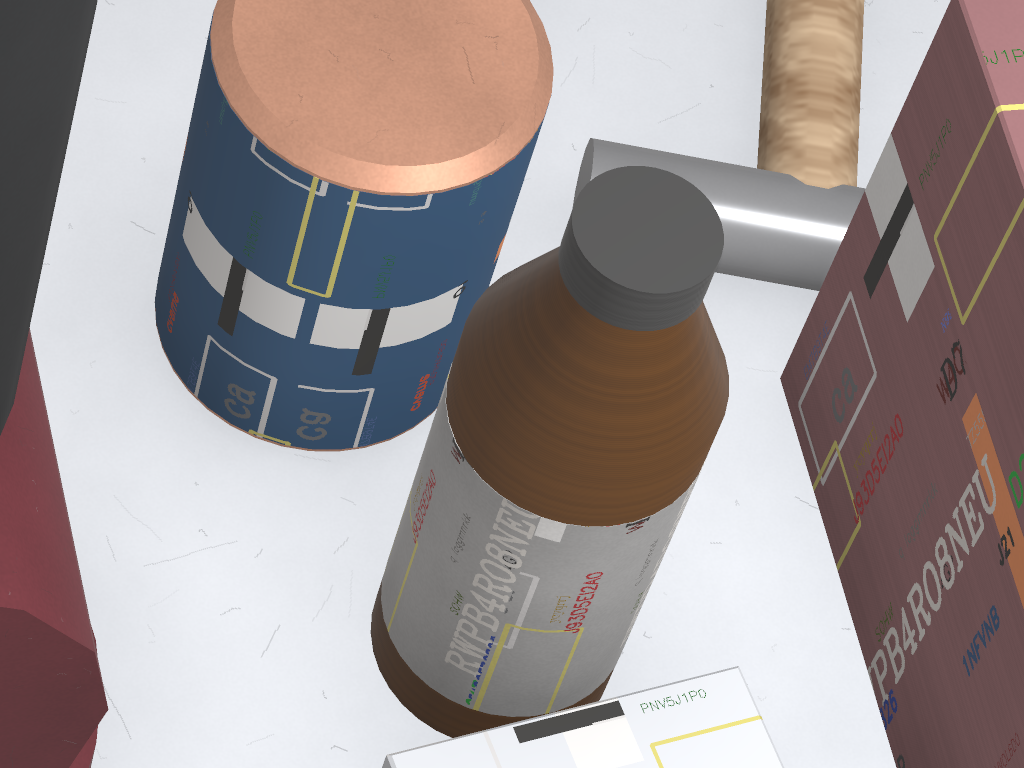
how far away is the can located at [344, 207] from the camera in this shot Looks like 83.0 cm.
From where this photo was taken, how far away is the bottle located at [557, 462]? I'd estimate 78.6 cm.
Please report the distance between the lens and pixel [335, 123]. Depth: 82.7 cm.
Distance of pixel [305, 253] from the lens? Roughly 84.6 cm.
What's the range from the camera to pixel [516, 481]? I'd say 79.5 cm.
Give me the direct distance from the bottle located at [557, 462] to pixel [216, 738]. Straight line: 12.6 cm.
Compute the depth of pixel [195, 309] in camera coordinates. About 88.8 cm.
